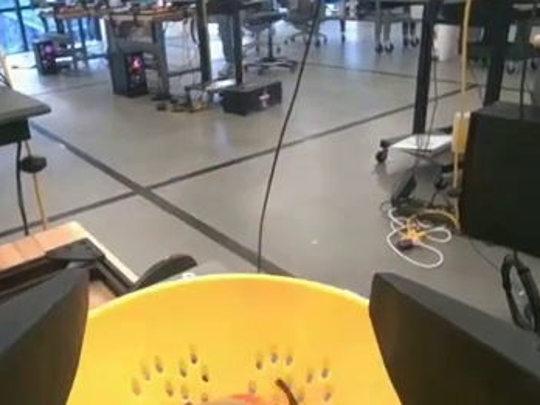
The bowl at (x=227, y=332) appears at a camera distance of 0.2 metres.
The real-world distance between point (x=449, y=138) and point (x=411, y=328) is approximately 3.2 metres.
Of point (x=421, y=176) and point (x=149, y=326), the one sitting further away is point (x=421, y=176).
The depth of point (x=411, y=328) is 0.1 metres.
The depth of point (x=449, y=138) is 3.1 metres.
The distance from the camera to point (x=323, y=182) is 3.1 metres.
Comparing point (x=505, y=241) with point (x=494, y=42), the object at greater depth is point (x=494, y=42).
